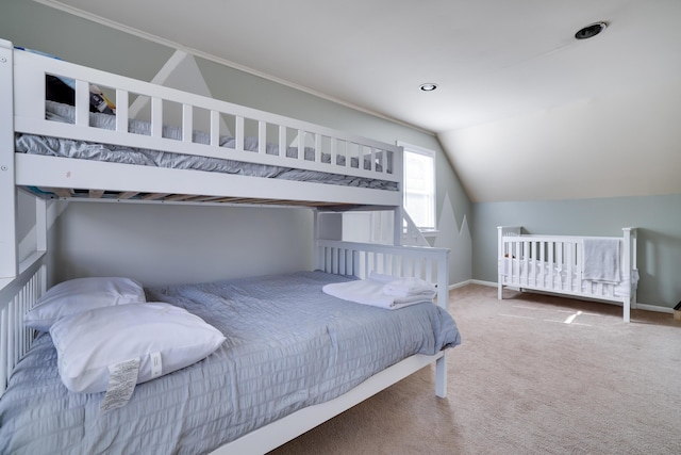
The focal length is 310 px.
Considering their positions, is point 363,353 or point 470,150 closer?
point 363,353

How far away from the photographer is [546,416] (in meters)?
1.62

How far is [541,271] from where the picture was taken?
145 inches

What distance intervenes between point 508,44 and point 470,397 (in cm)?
233

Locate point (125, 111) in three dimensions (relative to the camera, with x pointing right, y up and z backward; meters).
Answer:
(-0.76, 0.41, -1.09)

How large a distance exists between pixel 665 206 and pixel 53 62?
523 centimetres

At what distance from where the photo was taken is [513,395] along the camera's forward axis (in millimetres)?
1812

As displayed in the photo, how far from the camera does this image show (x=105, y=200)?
1912mm

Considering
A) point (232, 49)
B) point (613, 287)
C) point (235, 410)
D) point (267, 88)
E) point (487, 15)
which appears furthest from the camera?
point (613, 287)

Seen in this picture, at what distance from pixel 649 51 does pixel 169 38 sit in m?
3.44

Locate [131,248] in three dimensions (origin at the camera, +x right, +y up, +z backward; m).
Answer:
(-1.37, -0.14, -2.04)

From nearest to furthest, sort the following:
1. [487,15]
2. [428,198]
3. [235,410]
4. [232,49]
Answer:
[235,410] → [487,15] → [232,49] → [428,198]

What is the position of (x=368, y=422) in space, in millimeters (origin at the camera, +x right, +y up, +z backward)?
(143, -990, -1580)

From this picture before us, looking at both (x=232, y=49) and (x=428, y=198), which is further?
(x=428, y=198)

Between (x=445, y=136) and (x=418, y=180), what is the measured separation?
78 cm

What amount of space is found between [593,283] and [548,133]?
1.74m

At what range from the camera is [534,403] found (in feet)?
5.69

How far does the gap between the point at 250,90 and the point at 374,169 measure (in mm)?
1350

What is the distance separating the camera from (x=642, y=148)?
10.8 feet

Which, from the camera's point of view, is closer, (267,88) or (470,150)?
(267,88)

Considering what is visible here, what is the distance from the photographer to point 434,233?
4.27 m

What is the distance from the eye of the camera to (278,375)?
105 cm

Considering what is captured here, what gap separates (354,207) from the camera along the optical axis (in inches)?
98.0
